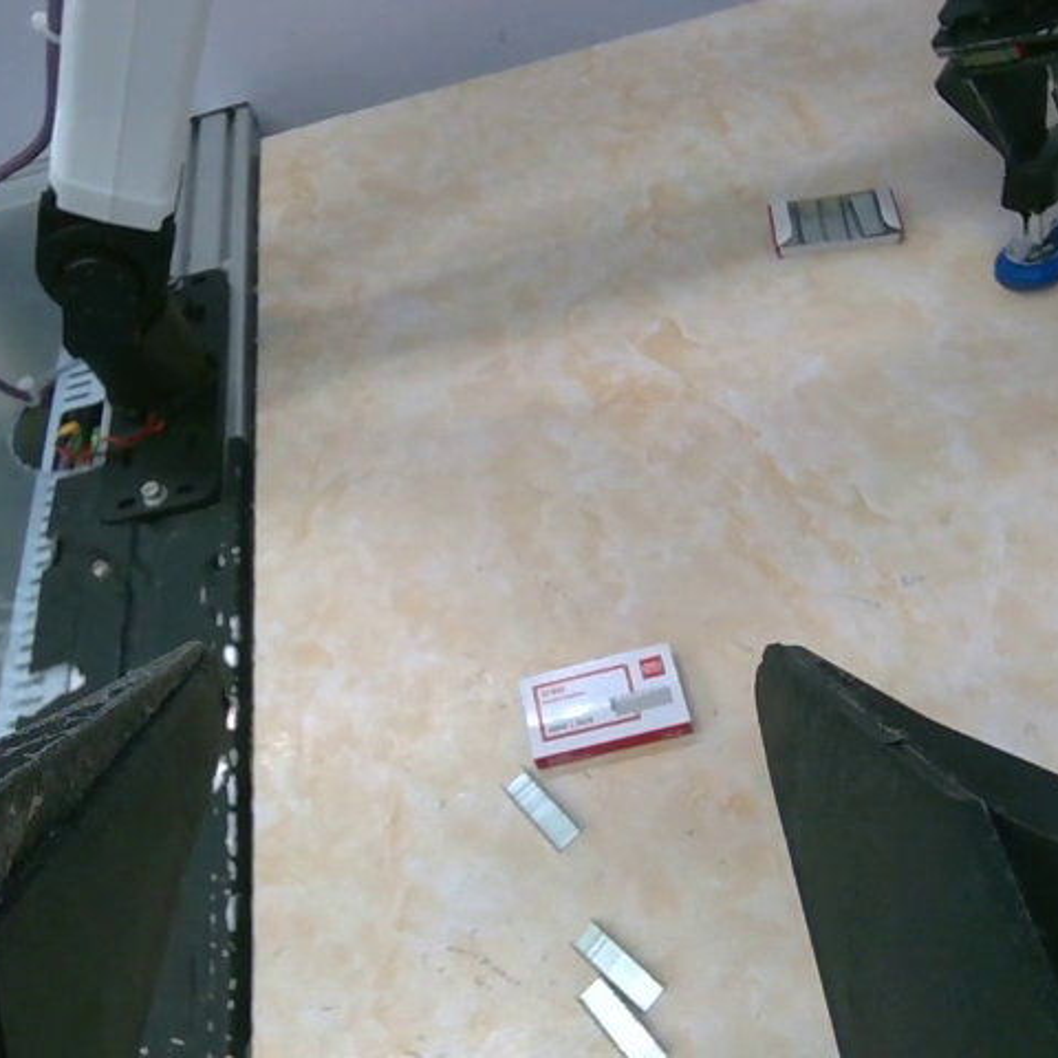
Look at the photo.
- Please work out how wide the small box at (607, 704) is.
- 0.040 metres
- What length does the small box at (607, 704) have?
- 0.067 metres
